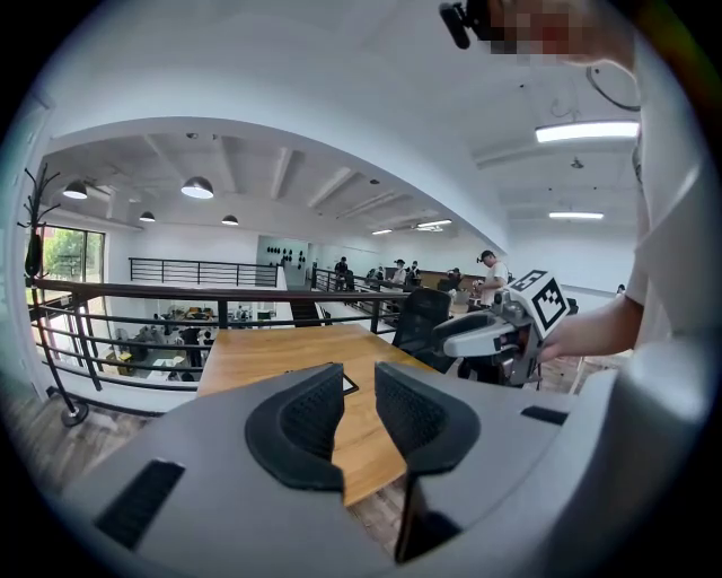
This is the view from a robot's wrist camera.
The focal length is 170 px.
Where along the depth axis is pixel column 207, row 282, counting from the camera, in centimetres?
464.2 cm

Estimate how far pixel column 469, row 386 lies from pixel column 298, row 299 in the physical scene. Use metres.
1.285 m

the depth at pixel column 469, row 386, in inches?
2.5 in

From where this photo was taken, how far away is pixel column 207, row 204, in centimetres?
408.3 cm

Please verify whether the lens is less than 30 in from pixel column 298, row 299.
no

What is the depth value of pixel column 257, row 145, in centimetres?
275.0 cm

